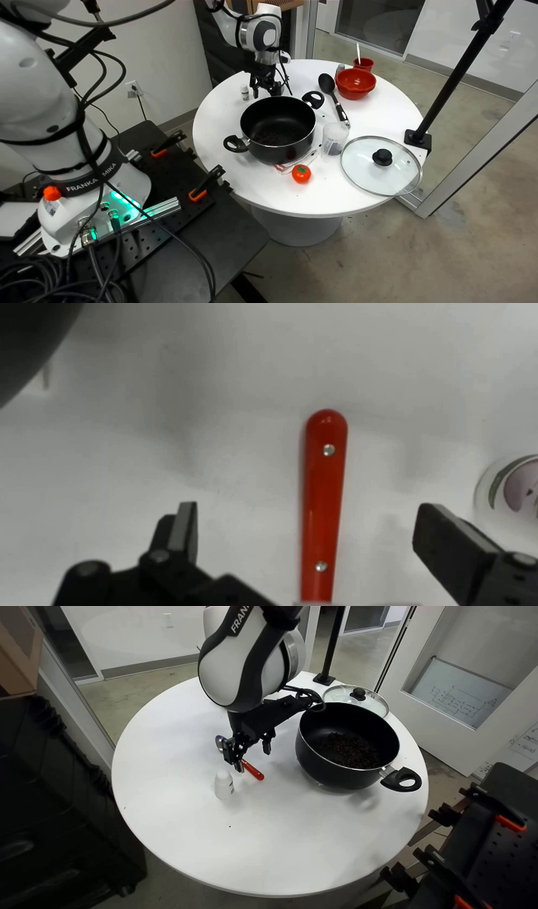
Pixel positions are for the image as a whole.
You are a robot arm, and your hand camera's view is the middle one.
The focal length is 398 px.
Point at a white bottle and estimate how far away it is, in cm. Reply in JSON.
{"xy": [529, 508], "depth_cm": 14.6}
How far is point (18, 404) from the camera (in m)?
0.179
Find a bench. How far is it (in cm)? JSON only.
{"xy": [45, 503], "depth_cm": 18.6}
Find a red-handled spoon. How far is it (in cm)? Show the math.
Pixel: (323, 506)
Edge pixels: (301, 504), (341, 507)
Span in pixels = sqrt((341 - 301)^2 + (507 - 504)^2) = 40 px
Actual span ≈ 1.7 cm
Distance from the camera = focal length * actual span / span in pixels = 398 * 1.7 / 40 = 16.9 cm
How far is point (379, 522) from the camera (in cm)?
18.2
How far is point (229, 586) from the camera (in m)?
0.094
